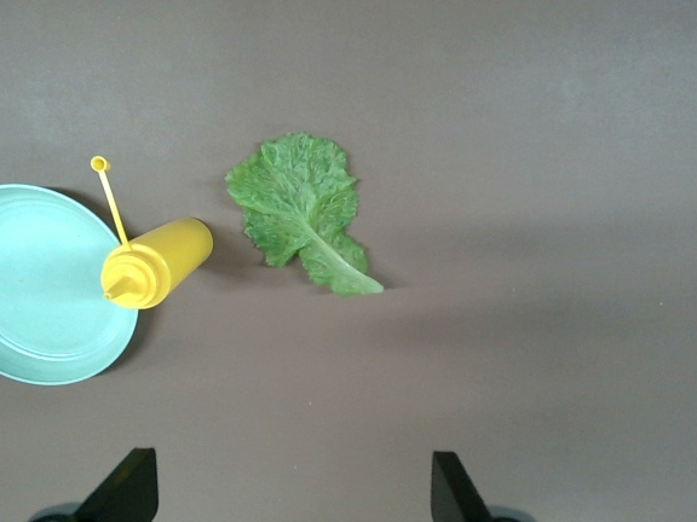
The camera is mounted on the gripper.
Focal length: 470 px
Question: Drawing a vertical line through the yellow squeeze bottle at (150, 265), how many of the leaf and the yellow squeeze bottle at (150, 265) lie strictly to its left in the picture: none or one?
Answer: None

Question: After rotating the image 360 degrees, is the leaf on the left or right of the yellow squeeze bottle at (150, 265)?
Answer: Right

